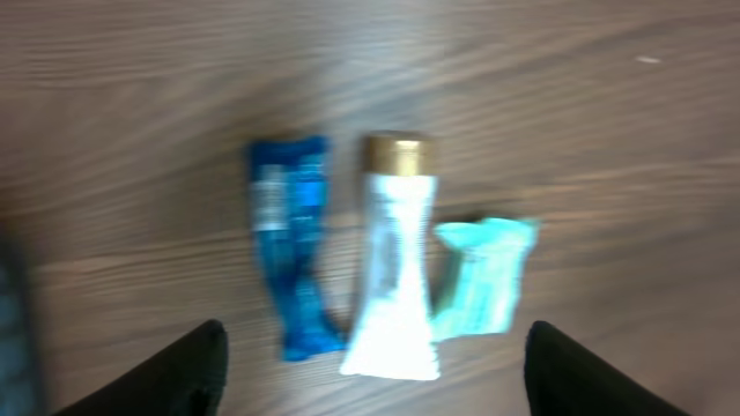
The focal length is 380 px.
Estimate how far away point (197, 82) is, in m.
0.269
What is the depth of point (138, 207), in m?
0.287
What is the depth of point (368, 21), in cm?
27.4
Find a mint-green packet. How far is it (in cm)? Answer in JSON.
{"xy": [489, 244], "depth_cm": 29.1}
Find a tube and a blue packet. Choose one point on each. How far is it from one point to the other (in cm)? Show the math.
Tube: pixel (391, 353), depth ≈ 32.0 cm
Blue packet: pixel (289, 183), depth ≈ 26.9 cm
Offset across the image ≈ 16.0 cm
Depth offset = 32.0 - 26.9 = 5.1 cm
Distance = √(offset across the image² + depth offset²) = √(16.0² + 5.1²) = 16.8 cm
